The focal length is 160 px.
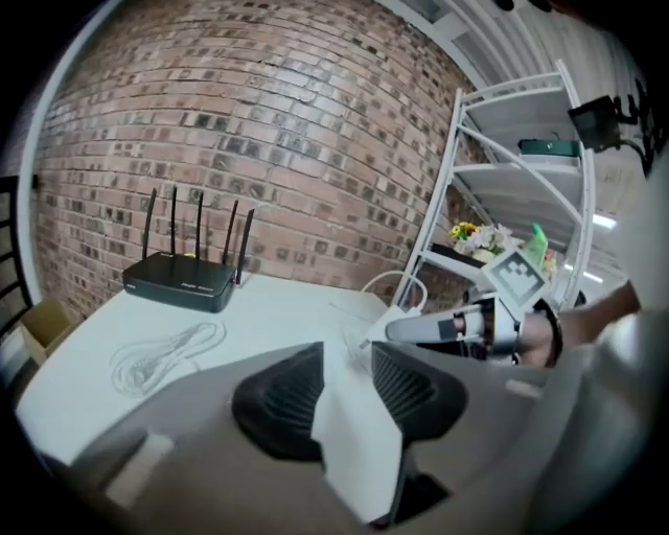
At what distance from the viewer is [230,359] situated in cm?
19.4

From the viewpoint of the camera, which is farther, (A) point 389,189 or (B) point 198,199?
(A) point 389,189

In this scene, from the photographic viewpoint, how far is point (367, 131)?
46.2cm

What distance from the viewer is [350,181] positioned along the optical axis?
0.51 metres

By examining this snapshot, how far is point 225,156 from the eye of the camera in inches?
14.01

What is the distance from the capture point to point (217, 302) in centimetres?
26.7

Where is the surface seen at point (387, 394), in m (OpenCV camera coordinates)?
(0.034, 0.091, 0.090)

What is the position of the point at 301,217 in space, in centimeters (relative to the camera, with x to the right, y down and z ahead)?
(-12.5, -15.9, 50.1)

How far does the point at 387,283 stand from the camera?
720 millimetres

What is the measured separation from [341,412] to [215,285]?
33.3 cm

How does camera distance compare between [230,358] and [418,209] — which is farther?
[418,209]

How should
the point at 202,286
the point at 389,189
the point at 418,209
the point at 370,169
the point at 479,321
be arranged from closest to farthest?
1. the point at 479,321
2. the point at 202,286
3. the point at 370,169
4. the point at 389,189
5. the point at 418,209

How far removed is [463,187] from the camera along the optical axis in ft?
2.04

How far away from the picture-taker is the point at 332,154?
0.46 meters

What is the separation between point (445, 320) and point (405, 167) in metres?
0.64

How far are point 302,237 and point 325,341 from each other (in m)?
0.34

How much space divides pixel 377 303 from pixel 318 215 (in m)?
0.40

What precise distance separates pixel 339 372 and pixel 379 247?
0.50 meters

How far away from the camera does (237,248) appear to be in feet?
1.51

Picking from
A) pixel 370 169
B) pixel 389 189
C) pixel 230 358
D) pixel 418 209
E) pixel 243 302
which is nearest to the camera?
pixel 230 358

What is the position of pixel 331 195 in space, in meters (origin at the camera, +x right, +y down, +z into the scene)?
(-0.025, -0.239, 0.509)

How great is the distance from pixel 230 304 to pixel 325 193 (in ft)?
1.42

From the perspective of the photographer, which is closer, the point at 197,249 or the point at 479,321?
the point at 479,321
